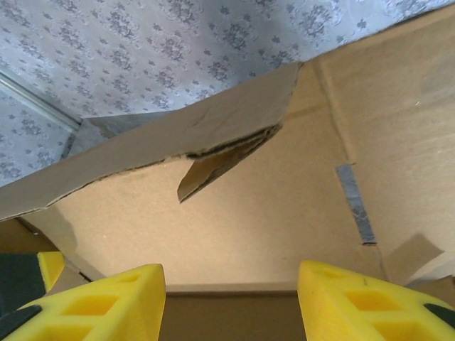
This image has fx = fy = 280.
Q: Estimate the camera's range to the cardboard @ (222, 191). Measure in centimetres.
A: roughly 14.9 centimetres
